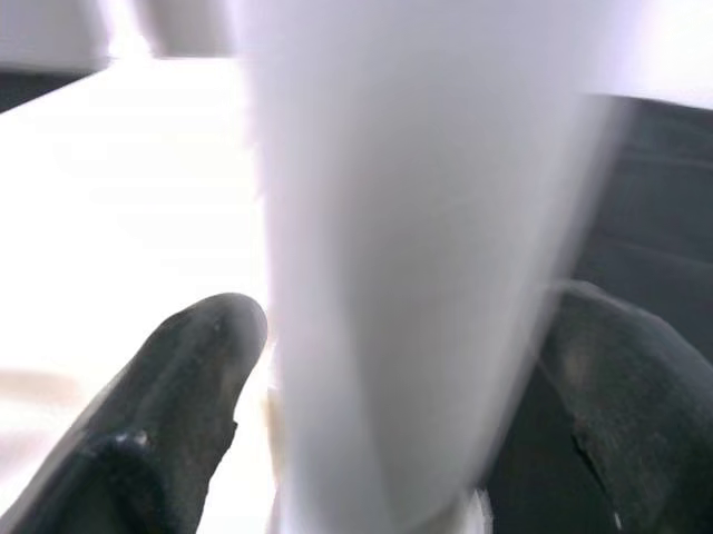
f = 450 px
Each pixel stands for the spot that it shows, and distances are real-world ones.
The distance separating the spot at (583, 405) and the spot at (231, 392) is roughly 61 millimeters.
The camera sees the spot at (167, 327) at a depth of 76 millimeters.
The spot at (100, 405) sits 67 millimeters from the camera.
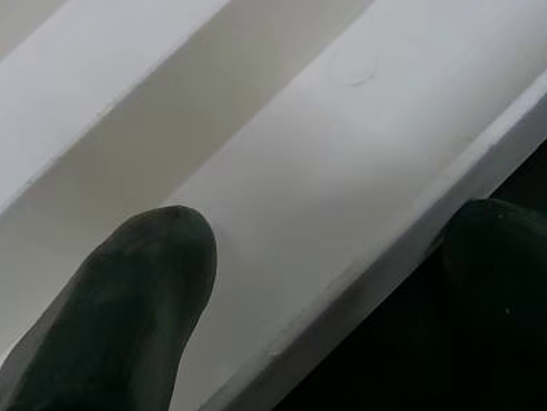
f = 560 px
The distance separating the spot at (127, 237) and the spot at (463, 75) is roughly 87 millimeters.
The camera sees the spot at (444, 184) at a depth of 92 millimeters.
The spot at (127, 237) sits 81 millimeters from the camera.
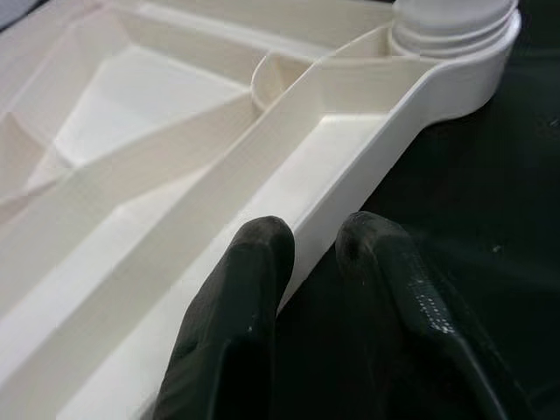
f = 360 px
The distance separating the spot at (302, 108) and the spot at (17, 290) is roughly 150 millimeters.
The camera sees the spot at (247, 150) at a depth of 155 millimeters.
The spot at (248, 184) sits 153 millimeters from the camera.
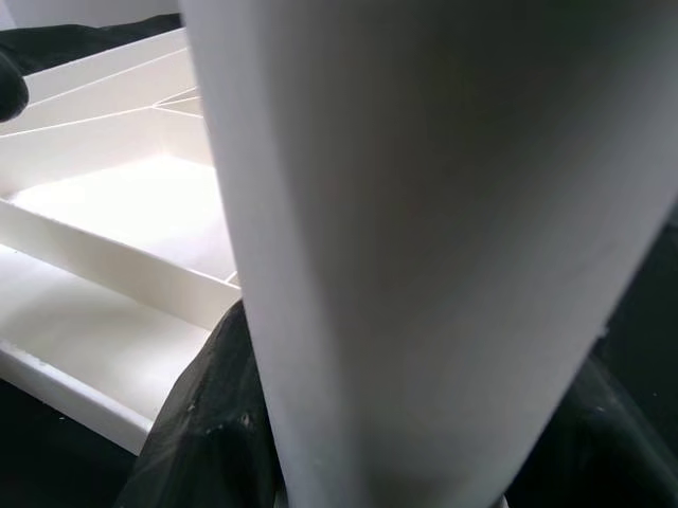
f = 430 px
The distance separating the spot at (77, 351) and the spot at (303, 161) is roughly 172 millimeters.
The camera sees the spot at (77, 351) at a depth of 175 millimeters.
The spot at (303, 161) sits 47 millimeters from the camera.
